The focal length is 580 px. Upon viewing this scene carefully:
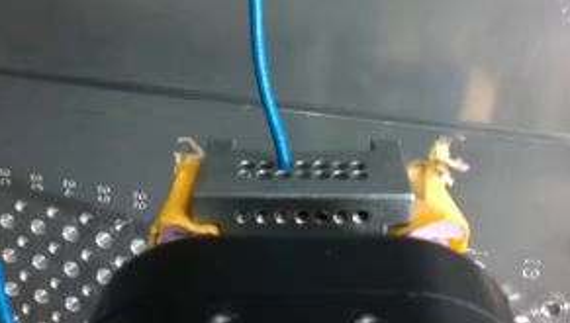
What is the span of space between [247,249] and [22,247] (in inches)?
10.82

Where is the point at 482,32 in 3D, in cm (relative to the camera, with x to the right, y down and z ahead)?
(7.5, -4.9, 21.9)

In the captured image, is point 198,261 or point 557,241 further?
point 557,241

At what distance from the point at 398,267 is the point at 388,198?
31 millimetres

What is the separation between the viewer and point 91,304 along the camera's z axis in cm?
31.5

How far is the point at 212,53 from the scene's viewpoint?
0.843ft

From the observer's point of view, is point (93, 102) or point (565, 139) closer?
point (565, 139)

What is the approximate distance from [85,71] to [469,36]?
0.176 m

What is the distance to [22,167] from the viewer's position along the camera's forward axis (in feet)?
1.011

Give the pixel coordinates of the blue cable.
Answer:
(255, 26)

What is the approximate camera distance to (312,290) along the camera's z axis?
0.078 metres

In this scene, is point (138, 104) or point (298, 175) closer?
point (298, 175)

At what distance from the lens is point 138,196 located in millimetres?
290

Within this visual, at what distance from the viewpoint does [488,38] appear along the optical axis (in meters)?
0.218

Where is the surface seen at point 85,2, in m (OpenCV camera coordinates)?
(-0.092, -0.073, 0.272)

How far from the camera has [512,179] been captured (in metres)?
0.229

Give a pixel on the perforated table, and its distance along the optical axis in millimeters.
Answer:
[492,26], 217 millimeters

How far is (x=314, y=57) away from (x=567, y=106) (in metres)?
0.099

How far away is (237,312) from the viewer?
75mm

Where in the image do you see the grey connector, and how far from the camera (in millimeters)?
(298, 184), 115 millimeters
